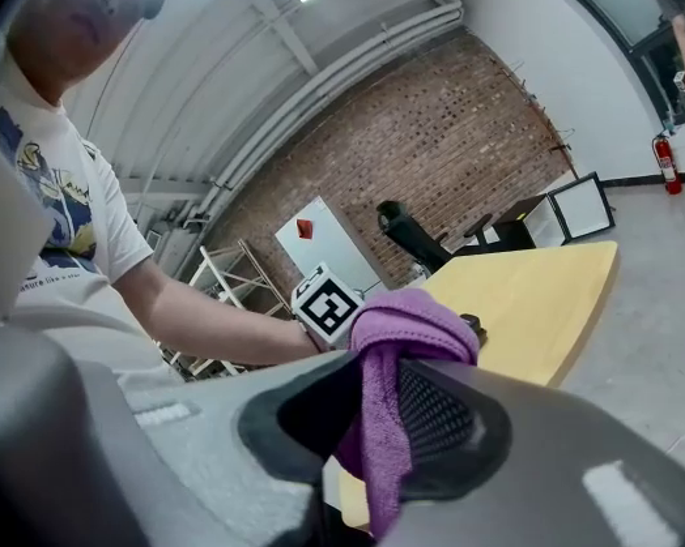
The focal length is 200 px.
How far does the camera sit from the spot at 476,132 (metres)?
1.404 metres
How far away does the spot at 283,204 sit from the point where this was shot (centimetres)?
220.7 centimetres
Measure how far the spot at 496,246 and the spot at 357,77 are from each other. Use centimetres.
216.7 centimetres
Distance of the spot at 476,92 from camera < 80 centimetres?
no
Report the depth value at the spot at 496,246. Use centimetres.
126.2 centimetres
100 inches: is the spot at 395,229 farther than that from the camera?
no
